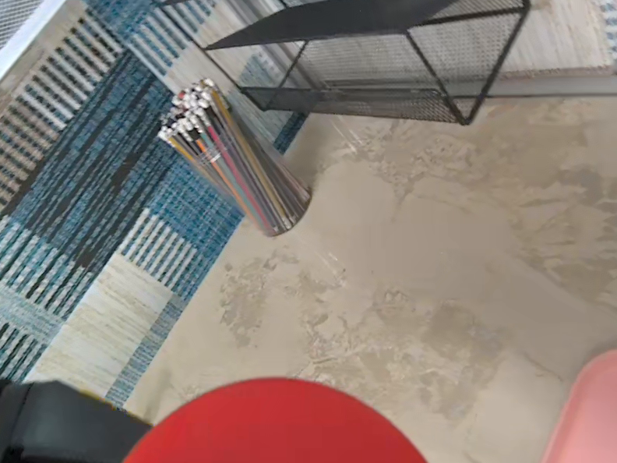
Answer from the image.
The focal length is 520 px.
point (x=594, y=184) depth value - 44.6 centimeters
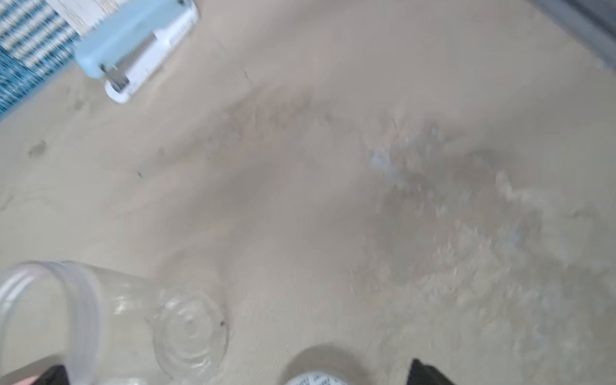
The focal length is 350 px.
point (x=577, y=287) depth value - 18.7 centimeters
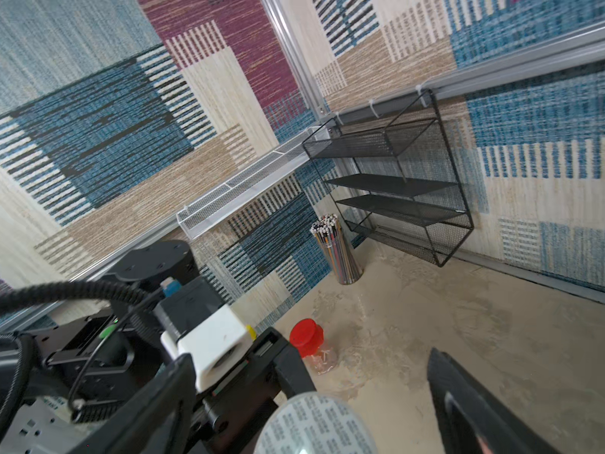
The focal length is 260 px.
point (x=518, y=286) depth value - 48.9 centimeters
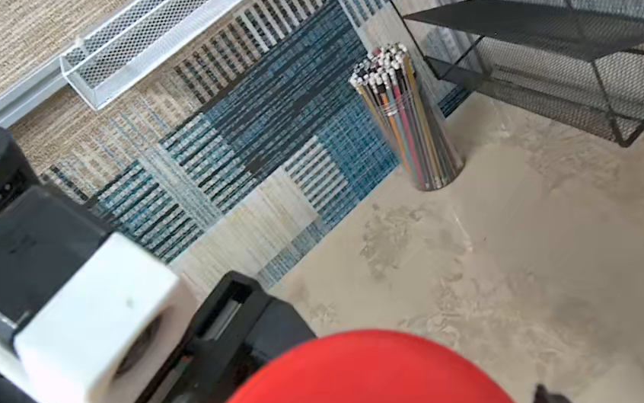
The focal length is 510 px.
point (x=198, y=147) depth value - 75.1 centimeters
